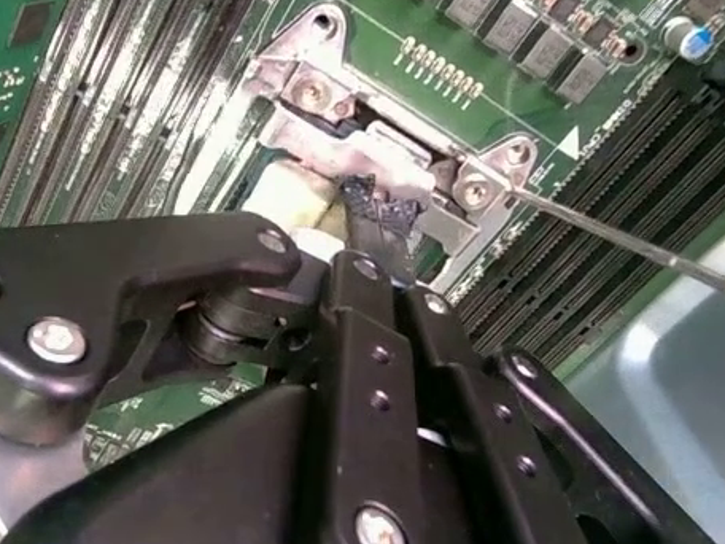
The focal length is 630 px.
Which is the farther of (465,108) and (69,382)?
(465,108)

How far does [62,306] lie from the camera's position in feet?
0.235

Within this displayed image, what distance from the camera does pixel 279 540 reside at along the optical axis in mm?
64

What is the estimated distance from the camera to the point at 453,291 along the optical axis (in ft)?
0.579

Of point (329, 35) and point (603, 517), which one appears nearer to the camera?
point (603, 517)

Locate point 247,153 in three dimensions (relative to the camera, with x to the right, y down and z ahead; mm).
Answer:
(-28, -28, 149)

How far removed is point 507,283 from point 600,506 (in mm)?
79

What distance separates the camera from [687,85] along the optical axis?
14.0cm

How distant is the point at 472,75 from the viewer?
0.146 m

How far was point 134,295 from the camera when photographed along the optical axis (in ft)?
0.273

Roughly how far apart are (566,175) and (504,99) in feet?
0.088

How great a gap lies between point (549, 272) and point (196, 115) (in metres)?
0.100

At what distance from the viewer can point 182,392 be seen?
19.2cm

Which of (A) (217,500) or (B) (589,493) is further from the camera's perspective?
(B) (589,493)

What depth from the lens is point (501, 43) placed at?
135 millimetres

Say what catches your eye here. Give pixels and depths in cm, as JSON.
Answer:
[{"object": "thin lever", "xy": [647, 253], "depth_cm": 11.7}]

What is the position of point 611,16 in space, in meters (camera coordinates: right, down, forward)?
(0.054, -0.055, 0.141)

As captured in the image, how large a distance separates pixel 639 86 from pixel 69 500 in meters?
0.146
